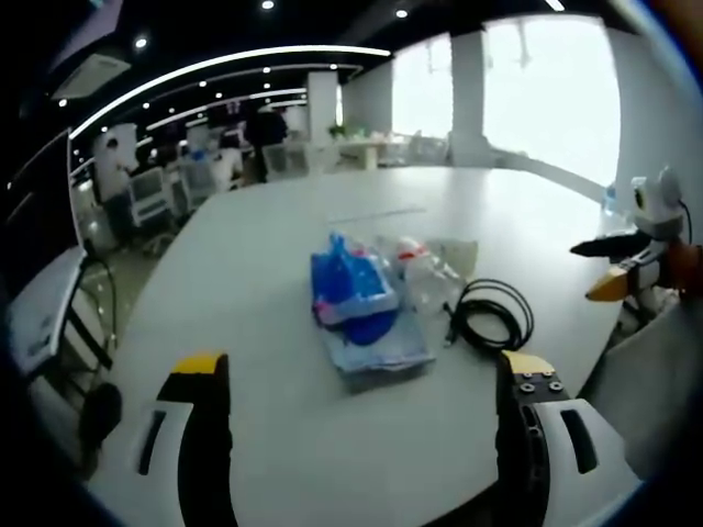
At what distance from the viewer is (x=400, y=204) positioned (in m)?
0.67

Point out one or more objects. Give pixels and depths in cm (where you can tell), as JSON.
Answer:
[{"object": "red cap", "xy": [411, 255], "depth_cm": 32.6}, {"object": "pale blue pack", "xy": [379, 348], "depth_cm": 24.3}, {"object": "coiled black cable", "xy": [491, 313]}, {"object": "white round table", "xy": [275, 439], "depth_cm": 15.3}, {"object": "blue plastic packet", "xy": [354, 291], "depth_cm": 26.2}]

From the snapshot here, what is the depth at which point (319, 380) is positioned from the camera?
0.21 metres

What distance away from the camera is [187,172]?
1915mm

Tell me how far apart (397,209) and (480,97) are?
276.5 cm

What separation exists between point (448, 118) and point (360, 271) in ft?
11.34

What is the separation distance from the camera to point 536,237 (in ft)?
1.59

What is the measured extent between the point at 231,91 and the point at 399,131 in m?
4.42

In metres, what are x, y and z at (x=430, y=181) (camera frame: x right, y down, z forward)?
(0.296, -0.324, 0.935)

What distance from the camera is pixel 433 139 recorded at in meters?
2.44

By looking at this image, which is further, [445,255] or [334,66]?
[334,66]

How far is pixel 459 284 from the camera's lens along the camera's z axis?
12.13 inches

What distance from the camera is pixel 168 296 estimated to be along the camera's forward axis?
12.37 inches

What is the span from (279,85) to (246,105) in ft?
11.44

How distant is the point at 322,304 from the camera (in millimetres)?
271

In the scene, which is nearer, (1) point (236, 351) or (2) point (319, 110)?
(1) point (236, 351)

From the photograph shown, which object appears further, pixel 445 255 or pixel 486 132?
pixel 486 132

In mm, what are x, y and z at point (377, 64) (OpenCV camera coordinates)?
(365, -4294, 3866)
